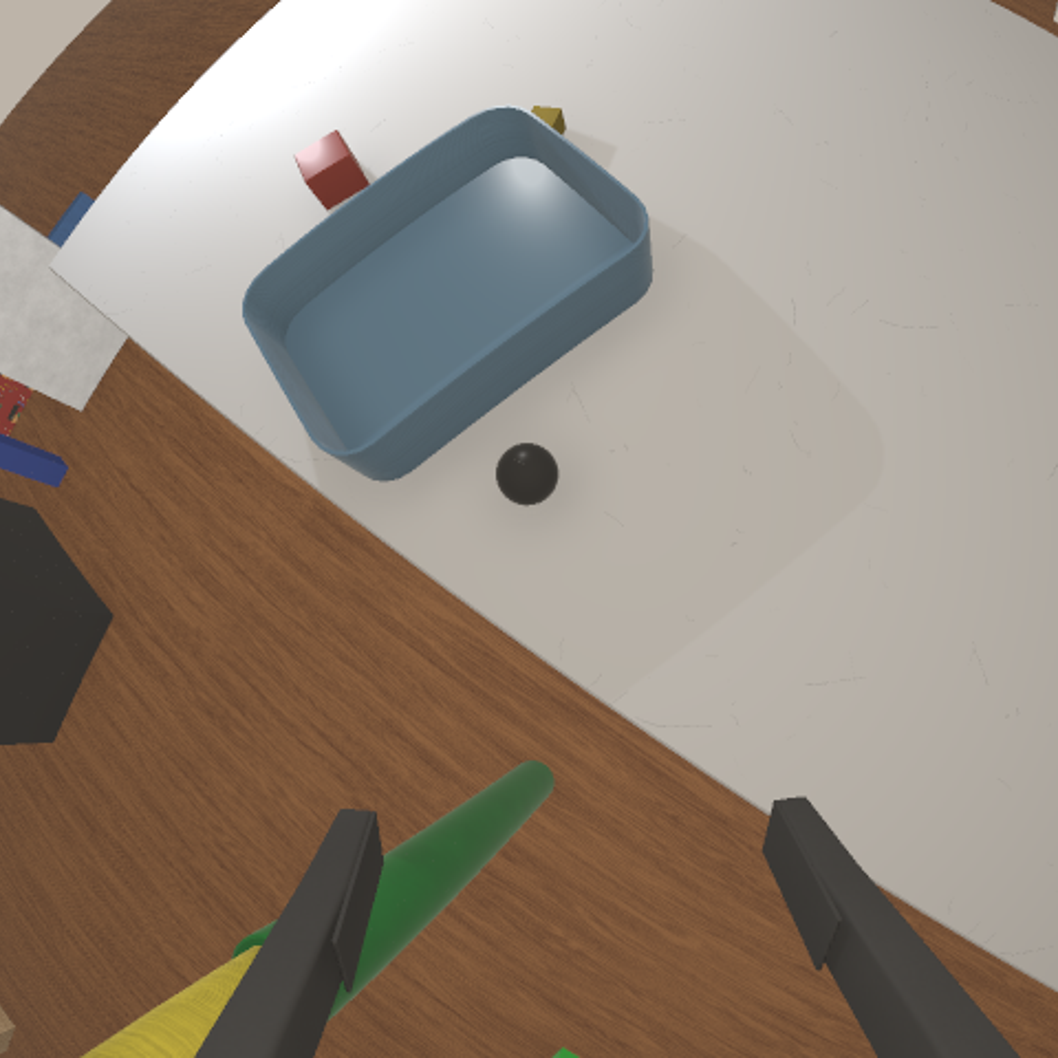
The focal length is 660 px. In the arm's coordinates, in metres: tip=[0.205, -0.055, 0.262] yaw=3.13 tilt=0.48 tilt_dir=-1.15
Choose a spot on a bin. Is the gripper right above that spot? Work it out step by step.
Bin: pixel (446, 289)
Going straight down, the gripper lands at: (641, 711)
Offset right in the picture: about -0.132 m
Offset up in the picture: about 0.307 m
Picture right, in the arm's axes = (cos(yaw), sin(yaw)) = (cos(3.13), sin(3.13)) = (-1.000, 0.012)
Picture up, in the arm's axes = (-sin(yaw), cos(yaw)) = (-0.012, -1.000)
Move = offset right * picture right + offset up * picture up = -0.132 * (-1.000, 0.012) + 0.307 * (-0.012, -1.000) = (0.128, -0.309) m
New position = tip + move = (0.205, -0.055) + (0.128, -0.309) = (0.333, -0.364) m
Distance to move = sqrt(0.128^2 + (-0.309)^2) = 0.334 m
Lined up (within 0.02 m)? 0.334 >= 0.02, so no
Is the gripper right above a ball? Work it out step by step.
Ball: pixel (527, 474)
Going straight down, the gripper lands at: (641, 711)
Offset right in the picture: about -0.063 m
Offset up in the picture: about 0.144 m
Picture right, in the arm's axes = (cos(yaw), sin(yaw)) = (cos(3.13), sin(3.13)) = (-1.000, 0.012)
Picture up, in the arm's axes = (-sin(yaw), cos(yaw)) = (-0.012, -1.000)
Move = offset right * picture right + offset up * picture up = -0.063 * (-1.000, 0.012) + 0.144 * (-0.012, -1.000) = (0.061, -0.145) m
New position = tip + move = (0.205, -0.055) + (0.061, -0.145) = (0.266, -0.200) m
Distance to move = sqrt(0.061^2 + (-0.145)^2) = 0.157 m
Lined up (within 0.02 m)? 0.157 >= 0.02, so no
